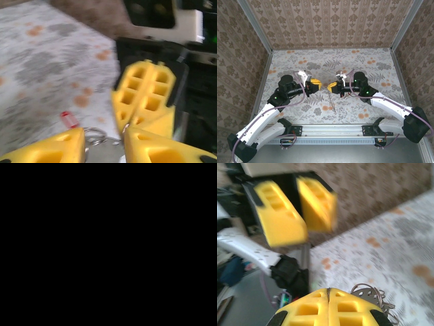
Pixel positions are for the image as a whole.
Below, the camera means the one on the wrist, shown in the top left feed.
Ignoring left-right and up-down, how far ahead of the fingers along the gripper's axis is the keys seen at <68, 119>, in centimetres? 27.1 centimetres
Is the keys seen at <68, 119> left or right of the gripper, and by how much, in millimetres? left: 76 millimetres
